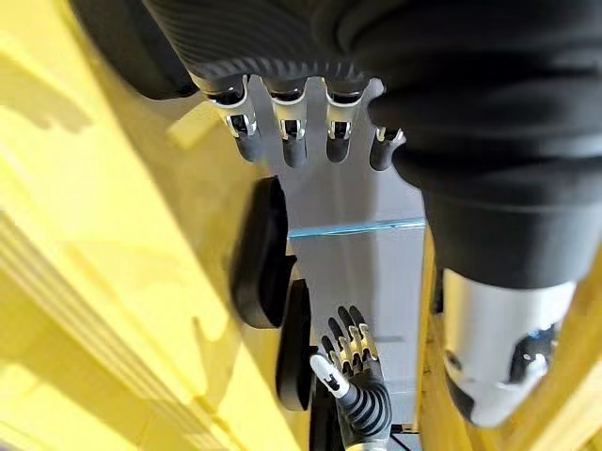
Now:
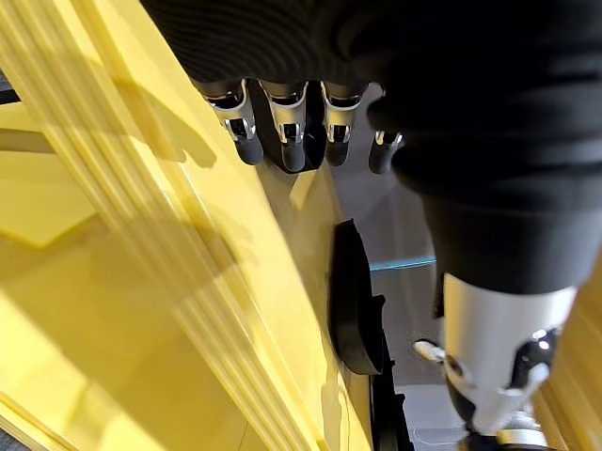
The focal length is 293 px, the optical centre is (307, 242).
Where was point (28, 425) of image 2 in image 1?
out of view
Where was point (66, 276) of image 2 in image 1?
out of view
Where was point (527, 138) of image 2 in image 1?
on the gripper
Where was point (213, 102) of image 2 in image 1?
on the gripper
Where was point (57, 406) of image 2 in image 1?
out of view
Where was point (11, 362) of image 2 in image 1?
out of view
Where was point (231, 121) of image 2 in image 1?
on the gripper
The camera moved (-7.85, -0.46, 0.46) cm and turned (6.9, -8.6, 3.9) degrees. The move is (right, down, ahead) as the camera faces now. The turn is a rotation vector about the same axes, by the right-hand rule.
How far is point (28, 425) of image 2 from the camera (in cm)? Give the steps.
In image 1: out of view, so can't triangulate
Estimated depth ~ 33.6 cm
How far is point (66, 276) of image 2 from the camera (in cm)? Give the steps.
In image 1: out of view, so can't triangulate
Estimated depth ~ 40.9 cm
